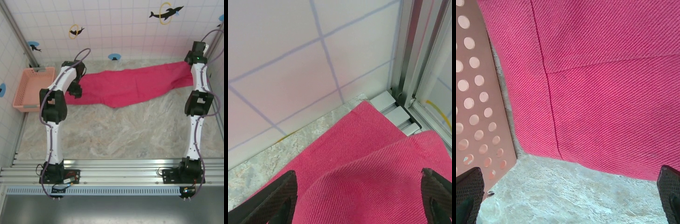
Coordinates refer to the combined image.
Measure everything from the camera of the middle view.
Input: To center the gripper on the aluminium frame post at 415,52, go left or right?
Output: right
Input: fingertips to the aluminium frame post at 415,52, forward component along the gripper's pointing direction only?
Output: roughly 5.0 in
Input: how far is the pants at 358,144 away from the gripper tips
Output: roughly 3.8 in
